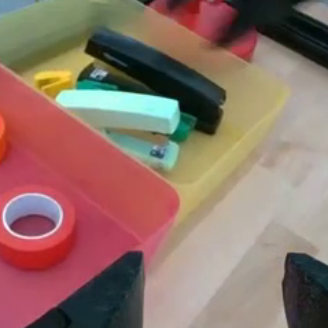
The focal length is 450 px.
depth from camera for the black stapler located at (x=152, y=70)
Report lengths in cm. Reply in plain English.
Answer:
Its depth is about 43.6 cm.
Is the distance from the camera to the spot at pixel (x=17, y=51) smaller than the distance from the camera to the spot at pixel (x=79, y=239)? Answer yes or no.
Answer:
no
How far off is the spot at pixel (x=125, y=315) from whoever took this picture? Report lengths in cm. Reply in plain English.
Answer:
It's about 8.0 cm away.
